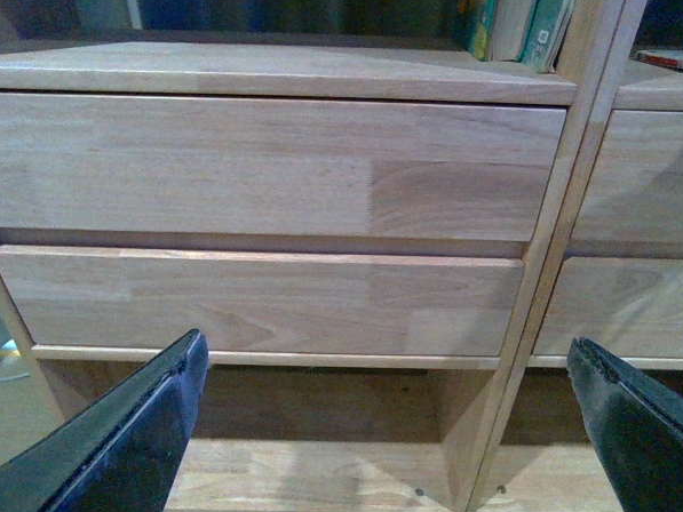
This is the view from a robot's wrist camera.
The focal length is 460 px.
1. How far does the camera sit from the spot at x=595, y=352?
about 93 millimetres
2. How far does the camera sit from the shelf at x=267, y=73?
about 371 millimetres
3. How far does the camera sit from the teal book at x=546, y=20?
about 405 millimetres
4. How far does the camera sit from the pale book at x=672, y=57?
about 461 millimetres
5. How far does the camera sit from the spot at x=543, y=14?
about 408 millimetres
